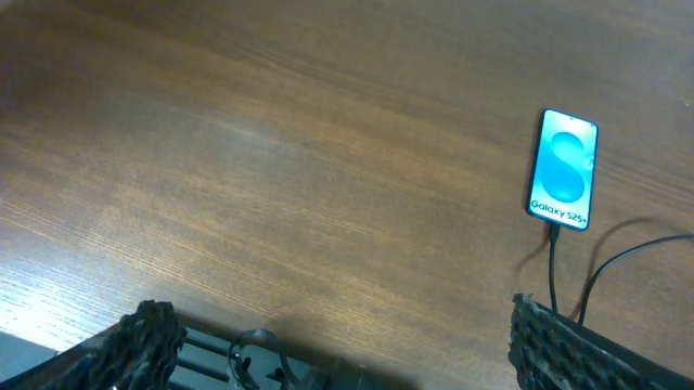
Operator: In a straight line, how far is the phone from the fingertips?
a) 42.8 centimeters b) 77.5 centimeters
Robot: a)
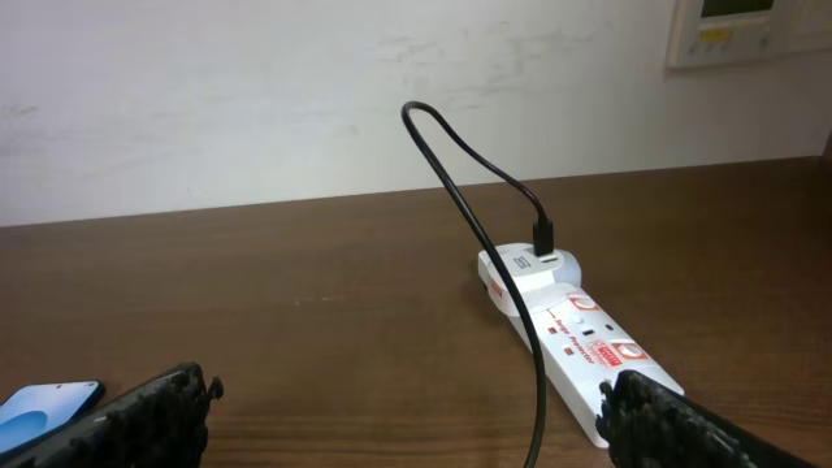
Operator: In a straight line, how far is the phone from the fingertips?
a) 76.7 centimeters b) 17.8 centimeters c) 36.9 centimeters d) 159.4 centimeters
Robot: c)
